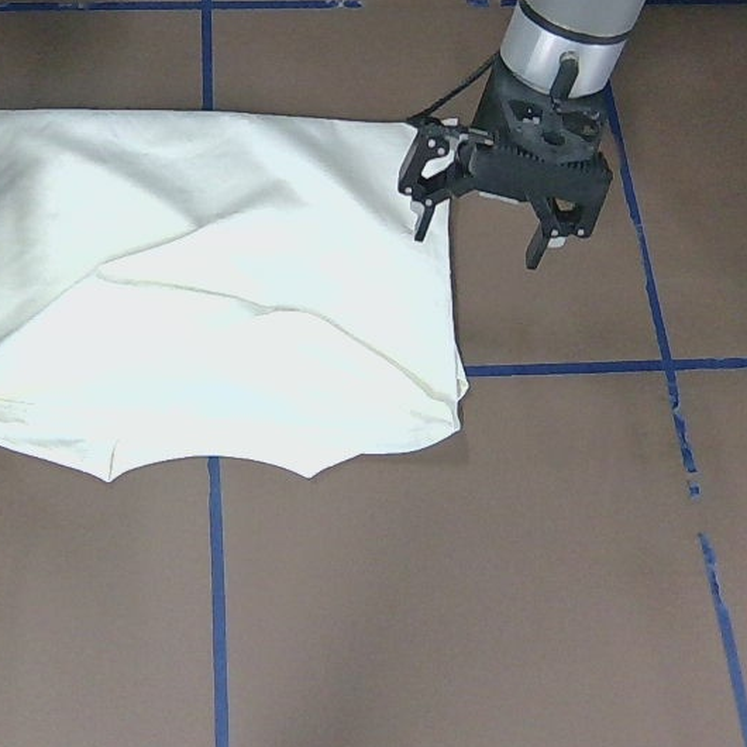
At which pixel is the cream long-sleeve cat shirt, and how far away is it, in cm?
(112, 293), 83.1 cm
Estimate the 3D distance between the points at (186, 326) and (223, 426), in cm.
9.3
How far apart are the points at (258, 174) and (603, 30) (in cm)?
37.7
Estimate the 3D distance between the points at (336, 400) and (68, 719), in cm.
31.7
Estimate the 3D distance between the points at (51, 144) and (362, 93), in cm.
30.6
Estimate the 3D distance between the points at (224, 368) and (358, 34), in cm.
38.1
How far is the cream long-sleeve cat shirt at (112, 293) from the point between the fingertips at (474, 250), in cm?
30.6
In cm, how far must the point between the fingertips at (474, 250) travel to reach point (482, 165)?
9.2
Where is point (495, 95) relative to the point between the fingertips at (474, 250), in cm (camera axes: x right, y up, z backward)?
-1.2, 10.3, 13.1
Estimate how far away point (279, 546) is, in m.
0.778
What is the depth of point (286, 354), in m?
0.836
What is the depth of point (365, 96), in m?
0.964
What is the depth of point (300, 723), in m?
0.724
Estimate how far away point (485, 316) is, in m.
0.873
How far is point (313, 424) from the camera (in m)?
0.812
